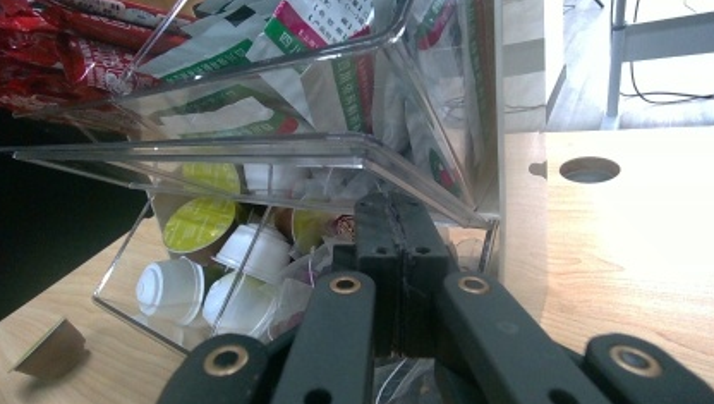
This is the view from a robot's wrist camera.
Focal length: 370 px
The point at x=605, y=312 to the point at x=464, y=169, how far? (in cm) 19.1
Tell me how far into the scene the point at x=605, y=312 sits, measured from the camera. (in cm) 23.2
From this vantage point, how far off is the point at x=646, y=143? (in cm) 37.0
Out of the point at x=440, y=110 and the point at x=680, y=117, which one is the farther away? point at x=680, y=117
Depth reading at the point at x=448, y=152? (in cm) 9.5
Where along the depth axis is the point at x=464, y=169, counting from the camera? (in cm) 10.9
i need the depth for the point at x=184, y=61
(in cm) 14.3
